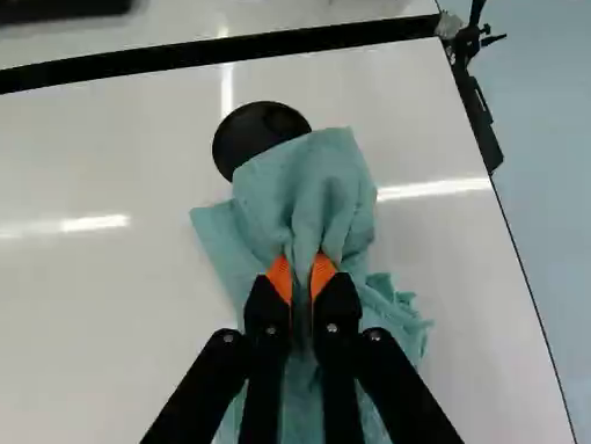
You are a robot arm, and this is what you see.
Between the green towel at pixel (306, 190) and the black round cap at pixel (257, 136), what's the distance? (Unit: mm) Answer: Around 116 mm.
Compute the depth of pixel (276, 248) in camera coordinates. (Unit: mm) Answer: Around 158 mm.
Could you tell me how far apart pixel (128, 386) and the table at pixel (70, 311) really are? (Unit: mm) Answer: Around 74 mm.
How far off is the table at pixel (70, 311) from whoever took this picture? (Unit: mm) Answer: Around 213 mm.
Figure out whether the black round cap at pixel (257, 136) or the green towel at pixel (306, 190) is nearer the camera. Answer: The green towel.
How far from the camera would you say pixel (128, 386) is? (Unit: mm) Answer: Around 198 mm.
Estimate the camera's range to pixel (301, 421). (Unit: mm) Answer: Around 154 mm.
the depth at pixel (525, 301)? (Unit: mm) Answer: Around 206 mm.
